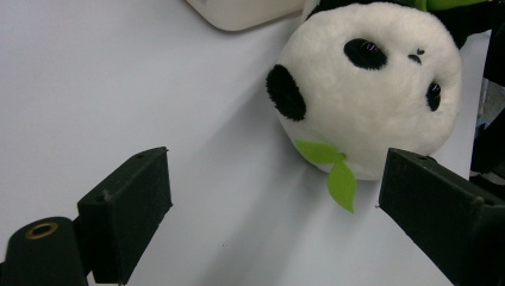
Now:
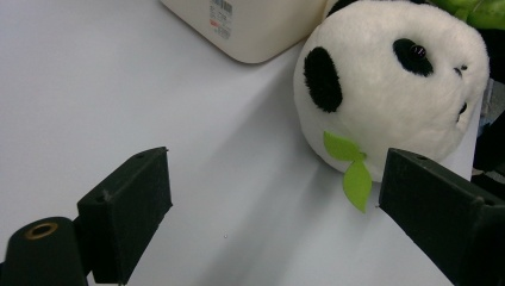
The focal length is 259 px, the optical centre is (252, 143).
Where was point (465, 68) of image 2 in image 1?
moved
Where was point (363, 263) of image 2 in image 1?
[353, 265]
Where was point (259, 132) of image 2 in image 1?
[248, 133]
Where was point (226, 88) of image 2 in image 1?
[216, 88]
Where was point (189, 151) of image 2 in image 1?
[177, 152]
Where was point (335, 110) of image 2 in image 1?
moved
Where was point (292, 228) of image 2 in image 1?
[280, 229]
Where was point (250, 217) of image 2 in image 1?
[238, 218]
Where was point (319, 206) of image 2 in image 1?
[308, 207]
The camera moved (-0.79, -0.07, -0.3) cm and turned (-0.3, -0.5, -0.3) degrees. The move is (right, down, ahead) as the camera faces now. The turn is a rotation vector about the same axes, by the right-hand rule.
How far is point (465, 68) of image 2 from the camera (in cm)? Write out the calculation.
Match in image 1: it moved, so can't triangulate
Depth ~ 15.2 cm
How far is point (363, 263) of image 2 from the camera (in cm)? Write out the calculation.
Match in image 1: (353, 265)
Lens distortion: small
With the camera's turn undone = (353, 265) rotated by (0.3, 0.5, 0.3) degrees = (355, 264)
Disparity in x = 355 - 363 = -8 px, too small to triangulate
Depth ~ 18.8 cm
